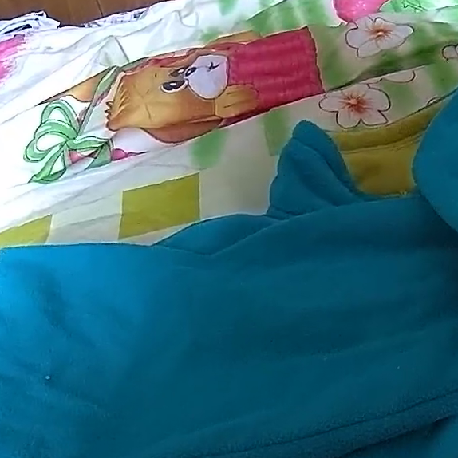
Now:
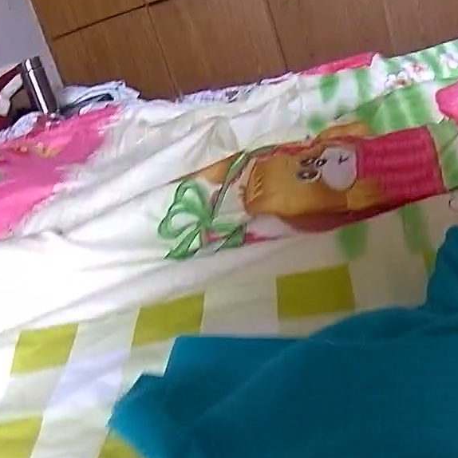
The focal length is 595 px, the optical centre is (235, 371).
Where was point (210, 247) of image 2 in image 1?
[75, 168]
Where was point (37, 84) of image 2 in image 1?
out of view
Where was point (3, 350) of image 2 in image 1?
out of view
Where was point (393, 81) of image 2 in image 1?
out of view
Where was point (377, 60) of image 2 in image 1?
out of view
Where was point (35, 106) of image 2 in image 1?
out of view
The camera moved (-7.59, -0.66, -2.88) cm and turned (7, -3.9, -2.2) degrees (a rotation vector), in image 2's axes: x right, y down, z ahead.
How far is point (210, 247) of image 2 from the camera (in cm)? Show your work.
Match in image 1: (75, 168)
Lens distortion: too large to triangulate
Depth by eye ≈ 52.1 cm
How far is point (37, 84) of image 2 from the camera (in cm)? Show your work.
Match in image 1: out of view, so can't triangulate
Depth by eye ≈ 130.5 cm
